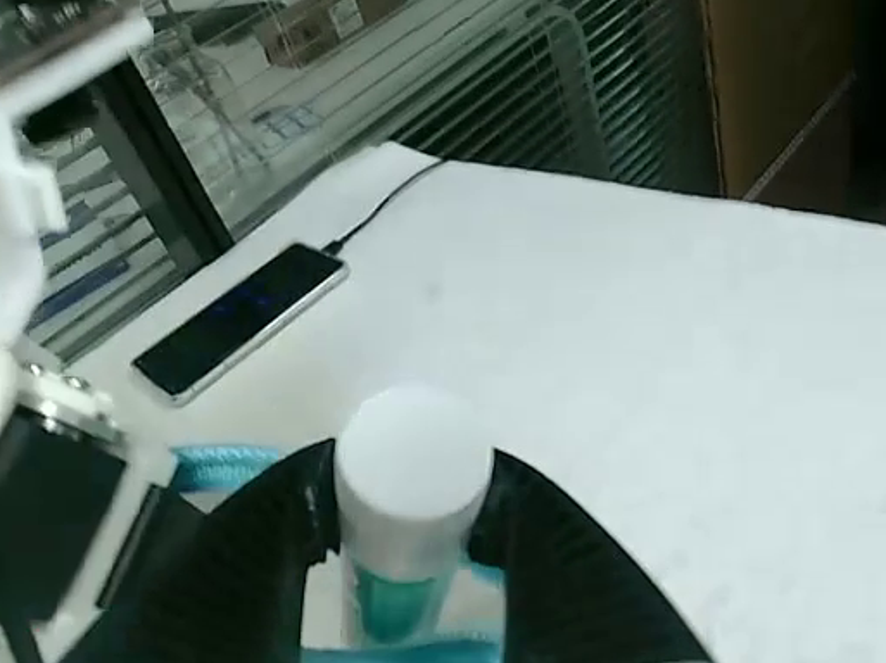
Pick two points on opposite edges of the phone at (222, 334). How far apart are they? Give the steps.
Actual size ≈ 16.0 cm
Endpoints: (152, 386), (330, 256)
Size in pixels = √((330 − 152)² + (386 − 256)²) = 220 px
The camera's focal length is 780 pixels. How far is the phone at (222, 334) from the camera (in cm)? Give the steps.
Distance = focal length × actual size ÷ size in pixels = 780 × 16.0 ÷ 220 = 56.7 cm
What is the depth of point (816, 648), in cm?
29.2
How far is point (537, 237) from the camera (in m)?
0.542
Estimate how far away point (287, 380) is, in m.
0.510
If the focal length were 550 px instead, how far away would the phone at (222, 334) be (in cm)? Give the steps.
Distance = focal length × actual size ÷ size in pixels = 550 × 16.0 ÷ 220 = 40.0 cm
